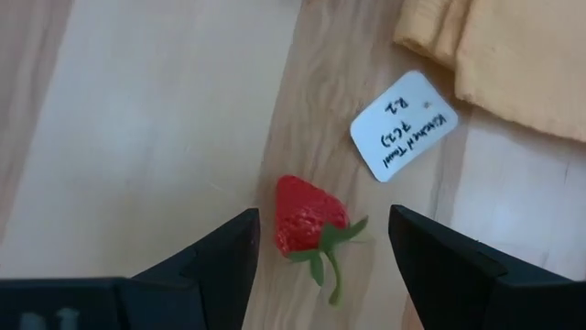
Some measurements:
> Suppose this photo were printed on window glass so it reads correctly from indoors. Seen from outdoors, is the small white tag seen at (407, 119) to the right or left of the red toy strawberry seen at (314, 227)?
Left
> Scanning sideways across the image, starting from which edge, right or left, would the small white tag seen at (407, 119) turn up later?
Left
